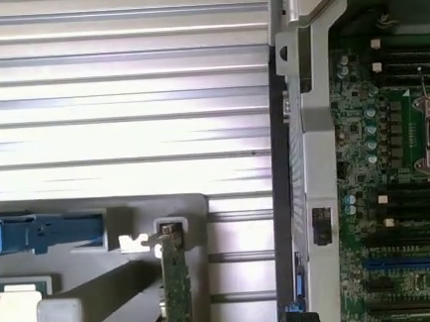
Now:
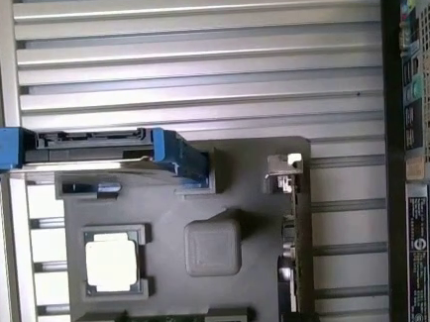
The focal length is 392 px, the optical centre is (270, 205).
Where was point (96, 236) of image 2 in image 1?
[6, 287]
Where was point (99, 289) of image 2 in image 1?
out of view
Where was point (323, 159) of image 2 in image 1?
[221, 213]
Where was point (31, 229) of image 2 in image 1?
out of view
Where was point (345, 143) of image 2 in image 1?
[241, 198]
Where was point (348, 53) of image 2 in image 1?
[243, 116]
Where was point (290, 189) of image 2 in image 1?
[161, 255]
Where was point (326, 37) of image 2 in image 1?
[222, 100]
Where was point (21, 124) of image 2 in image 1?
out of view
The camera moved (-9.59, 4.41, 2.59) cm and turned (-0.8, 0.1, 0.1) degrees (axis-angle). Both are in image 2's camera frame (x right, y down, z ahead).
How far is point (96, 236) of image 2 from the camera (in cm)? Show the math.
Match in image 1: (6, 287)
Lens distortion: too large to triangulate
Depth ≈ 33.1 cm
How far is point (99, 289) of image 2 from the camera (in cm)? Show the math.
Match in image 1: out of view, so can't triangulate
Depth ≈ 33.1 cm
